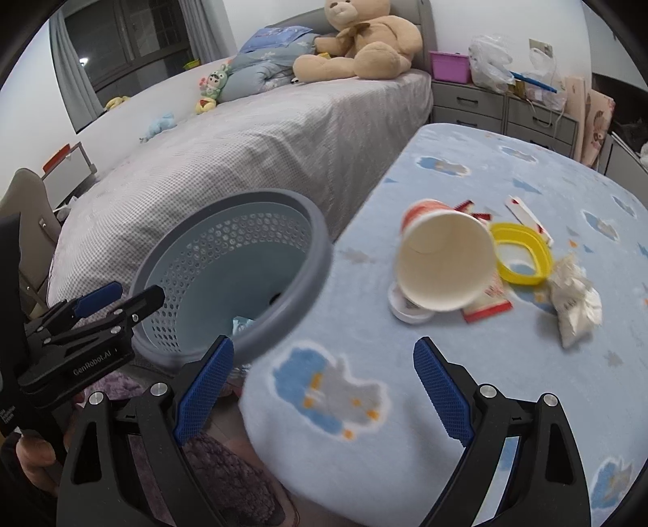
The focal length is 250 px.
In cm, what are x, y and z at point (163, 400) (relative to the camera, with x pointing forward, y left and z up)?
(6.2, 5.3, -4.3)

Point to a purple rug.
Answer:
(227,478)

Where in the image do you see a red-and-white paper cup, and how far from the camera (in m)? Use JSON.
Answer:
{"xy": [444, 264], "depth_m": 0.152}

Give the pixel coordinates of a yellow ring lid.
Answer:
[523,253]

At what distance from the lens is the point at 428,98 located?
1036mm

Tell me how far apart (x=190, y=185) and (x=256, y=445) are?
1.297 ft

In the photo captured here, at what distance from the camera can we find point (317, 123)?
535 mm

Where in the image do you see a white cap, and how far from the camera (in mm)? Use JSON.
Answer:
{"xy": [407, 310], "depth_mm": 180}

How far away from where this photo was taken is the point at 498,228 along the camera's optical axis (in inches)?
8.21

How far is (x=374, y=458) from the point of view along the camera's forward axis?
0.12m

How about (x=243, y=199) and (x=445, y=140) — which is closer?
(x=243, y=199)

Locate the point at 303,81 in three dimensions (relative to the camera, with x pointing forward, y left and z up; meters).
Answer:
(1.006, 0.108, 0.977)

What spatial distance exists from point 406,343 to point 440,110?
5.055ft

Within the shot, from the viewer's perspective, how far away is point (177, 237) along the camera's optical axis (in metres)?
0.33

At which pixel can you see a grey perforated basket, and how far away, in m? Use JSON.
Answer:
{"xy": [316, 247], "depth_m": 0.227}

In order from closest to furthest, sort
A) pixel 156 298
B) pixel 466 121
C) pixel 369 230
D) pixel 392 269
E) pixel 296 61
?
pixel 156 298
pixel 392 269
pixel 369 230
pixel 296 61
pixel 466 121

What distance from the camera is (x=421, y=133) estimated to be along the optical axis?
0.44 metres

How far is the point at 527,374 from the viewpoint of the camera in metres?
0.13

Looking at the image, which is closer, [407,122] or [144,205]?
[144,205]

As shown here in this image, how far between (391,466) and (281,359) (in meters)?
0.11

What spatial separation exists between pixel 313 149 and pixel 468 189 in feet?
1.30

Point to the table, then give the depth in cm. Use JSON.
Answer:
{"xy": [486, 162], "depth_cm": 32.6}

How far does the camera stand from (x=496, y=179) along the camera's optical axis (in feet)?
0.95
